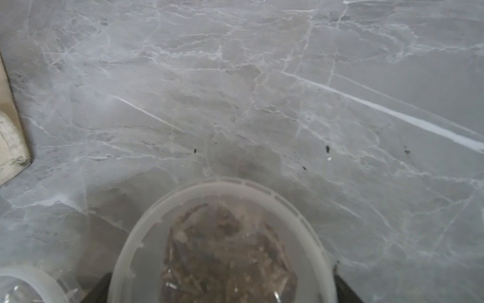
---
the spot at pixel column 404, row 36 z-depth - 19cm
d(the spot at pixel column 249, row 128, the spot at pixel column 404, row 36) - 12cm
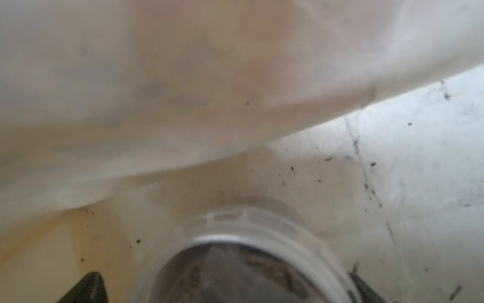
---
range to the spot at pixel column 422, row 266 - 13cm
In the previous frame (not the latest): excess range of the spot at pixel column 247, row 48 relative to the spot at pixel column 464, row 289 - 5cm
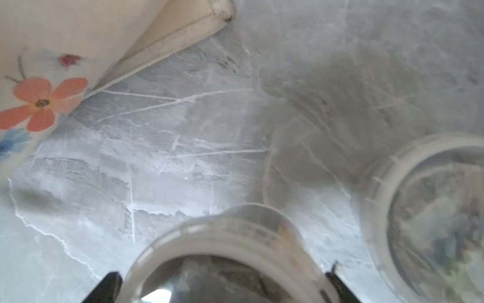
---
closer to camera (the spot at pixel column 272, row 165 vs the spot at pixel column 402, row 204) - the spot at pixel column 402, row 204
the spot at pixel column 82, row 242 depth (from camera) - 20cm
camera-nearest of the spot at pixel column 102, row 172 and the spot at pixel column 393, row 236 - the spot at pixel column 393, row 236
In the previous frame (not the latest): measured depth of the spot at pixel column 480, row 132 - 13cm
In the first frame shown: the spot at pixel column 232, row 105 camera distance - 19cm
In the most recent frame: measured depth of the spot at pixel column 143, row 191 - 19cm
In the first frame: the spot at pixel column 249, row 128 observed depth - 19cm
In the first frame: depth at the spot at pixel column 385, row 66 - 19cm
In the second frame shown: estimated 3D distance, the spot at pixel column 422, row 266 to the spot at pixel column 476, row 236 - 2cm
